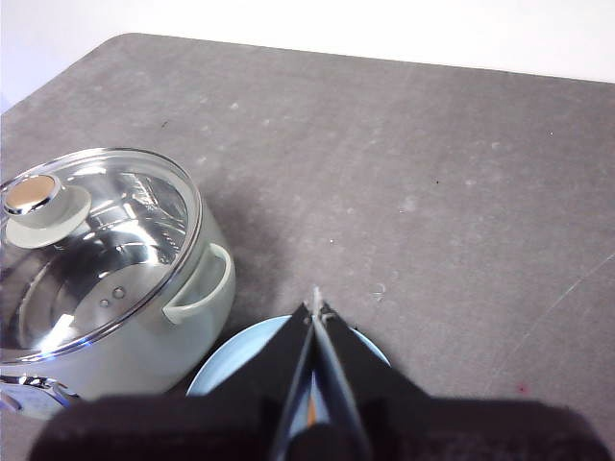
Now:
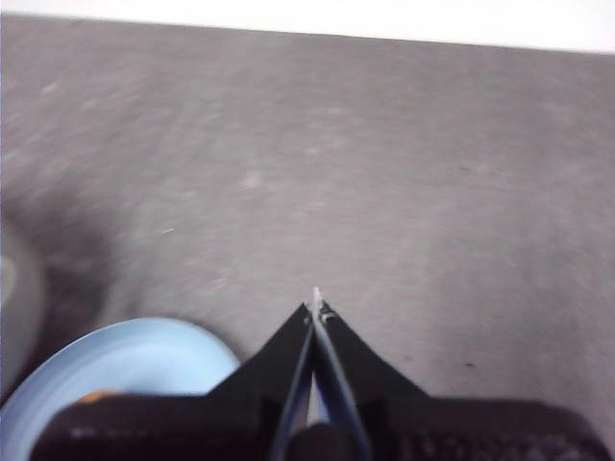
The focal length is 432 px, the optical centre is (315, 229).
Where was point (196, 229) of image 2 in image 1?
[356, 243]
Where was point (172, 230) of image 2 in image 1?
[335, 241]
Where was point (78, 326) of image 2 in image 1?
[254, 313]
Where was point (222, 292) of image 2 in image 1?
[379, 305]
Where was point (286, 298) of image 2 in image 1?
[440, 321]
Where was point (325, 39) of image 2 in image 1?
[485, 75]
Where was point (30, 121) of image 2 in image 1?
[218, 132]
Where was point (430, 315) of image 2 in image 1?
[593, 364]
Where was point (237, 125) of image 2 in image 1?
[396, 151]
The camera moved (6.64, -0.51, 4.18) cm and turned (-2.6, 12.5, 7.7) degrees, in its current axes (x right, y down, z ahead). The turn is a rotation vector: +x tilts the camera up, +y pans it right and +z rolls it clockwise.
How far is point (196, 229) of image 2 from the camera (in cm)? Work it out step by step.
Same point in image 1: (356, 243)
Lens distortion: small
With the camera's turn undone = (356, 243) rotated by (2.6, -12.5, -7.7) degrees = (262, 224)
Shift in x = 262 - 196 = 66 px
Pixels from centre = 262 - 315 = -53 px
Depth = (focal length · move right - pixels from centre · move ahead) / shift = (432 · 6.64 - (-53) · 4.18) / 66 = (2868.48 - (-221.54)) / 66 = 3090.02 / 66 = 46.8 cm
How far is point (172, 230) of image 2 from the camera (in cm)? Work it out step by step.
Same point in image 1: (335, 241)
Lens distortion: small
With the camera's turn undone = (335, 241) rotated by (2.6, -12.5, -7.7) degrees = (240, 225)
Shift in x = 240 - 172 = 68 px
Pixels from centre = 240 - 315 = -75 px
Depth = (focal length · move right - pixels from centre · move ahead) / shift = (432 · 6.64 - (-75) · 4.18) / 68 = (2868.48 - (-313.5)) / 68 = 3181.98 / 68 = 46.8 cm
